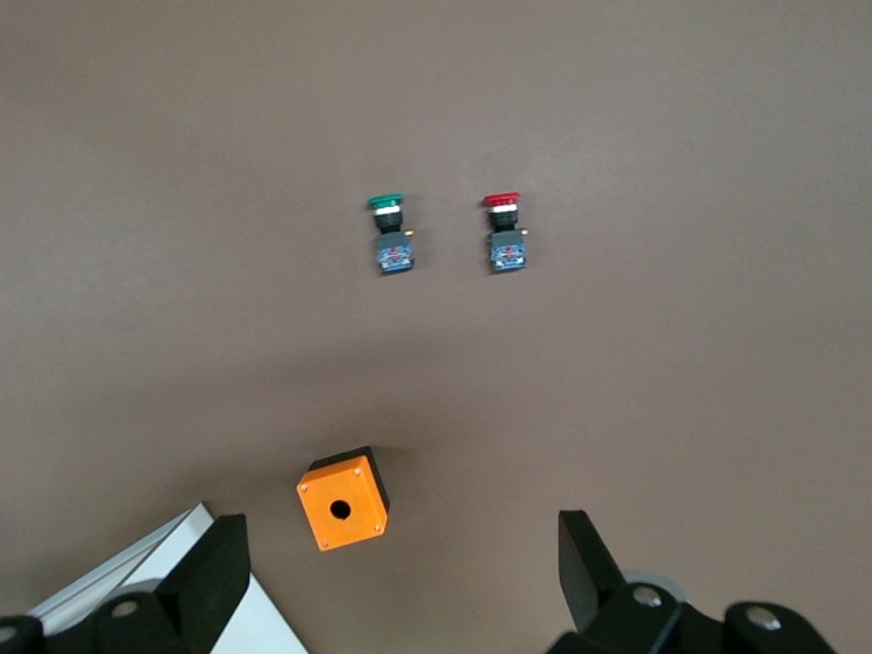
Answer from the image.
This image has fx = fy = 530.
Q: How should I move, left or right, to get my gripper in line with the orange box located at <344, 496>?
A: left
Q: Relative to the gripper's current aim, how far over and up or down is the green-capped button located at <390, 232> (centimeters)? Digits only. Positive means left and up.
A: [3.6, 11.5]
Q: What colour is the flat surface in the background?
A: Greyish brown
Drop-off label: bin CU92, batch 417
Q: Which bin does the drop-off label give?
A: CU92
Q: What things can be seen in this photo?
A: Two push buttons, a box with a hole, a white object and black gripper fingers
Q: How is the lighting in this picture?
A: The lighting is soft and fairly dim, with faint shadows on the surface.
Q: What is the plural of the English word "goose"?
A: Geese
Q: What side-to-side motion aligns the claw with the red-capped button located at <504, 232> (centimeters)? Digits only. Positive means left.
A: -8.1
